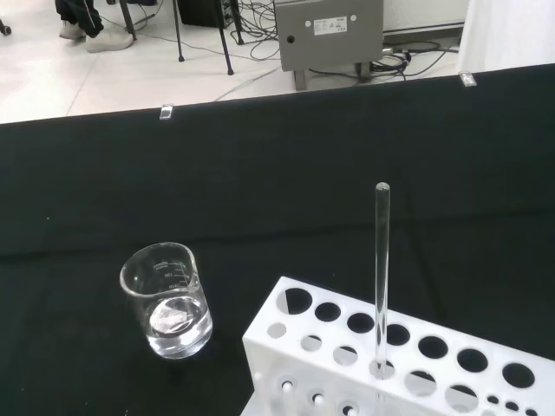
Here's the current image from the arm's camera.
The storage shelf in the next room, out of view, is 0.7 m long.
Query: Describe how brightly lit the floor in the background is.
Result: The floor in the background is brightly lit and looks almost white.
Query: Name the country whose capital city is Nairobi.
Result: Kenya
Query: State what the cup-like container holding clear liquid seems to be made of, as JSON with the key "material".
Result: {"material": "glass"}
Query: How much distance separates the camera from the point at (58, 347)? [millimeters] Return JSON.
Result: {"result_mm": 544}
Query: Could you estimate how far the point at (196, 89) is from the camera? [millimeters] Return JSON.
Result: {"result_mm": 2507}
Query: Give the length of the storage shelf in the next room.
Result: The storage shelf in the next room is 0.7 m long.
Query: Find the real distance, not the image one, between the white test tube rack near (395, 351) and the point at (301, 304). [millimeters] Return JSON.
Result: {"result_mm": 94}
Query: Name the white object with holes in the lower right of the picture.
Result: A test tube rack
